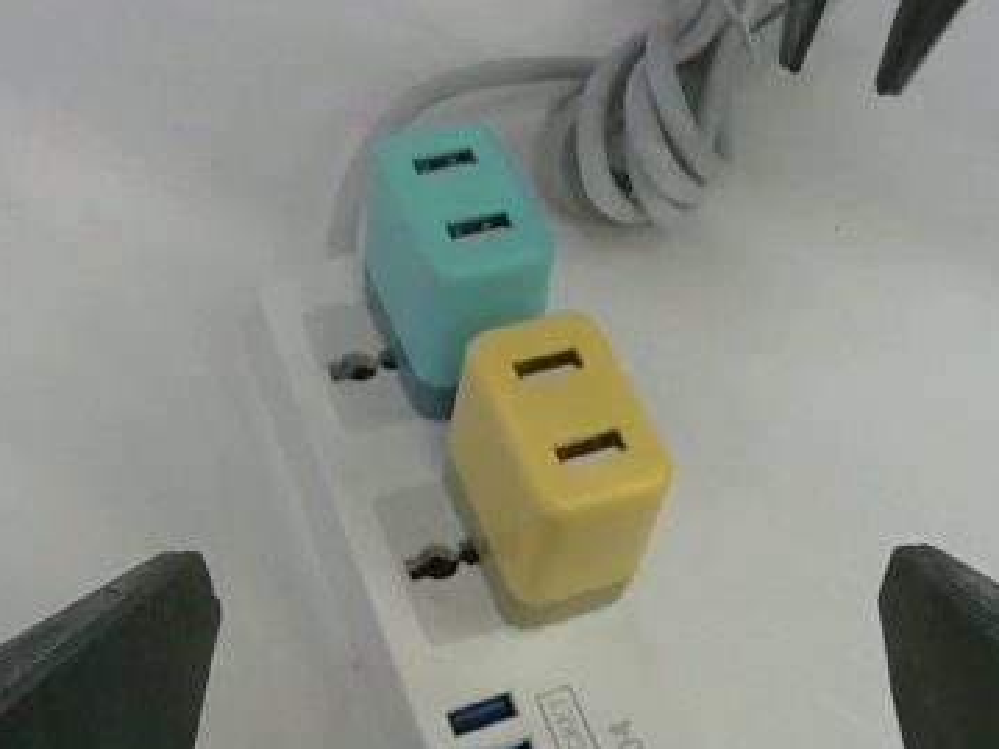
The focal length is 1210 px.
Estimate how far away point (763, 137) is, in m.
0.368
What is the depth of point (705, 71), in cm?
34.8
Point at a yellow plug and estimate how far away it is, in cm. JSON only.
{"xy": [557, 460], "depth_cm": 19.8}
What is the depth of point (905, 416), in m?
0.314
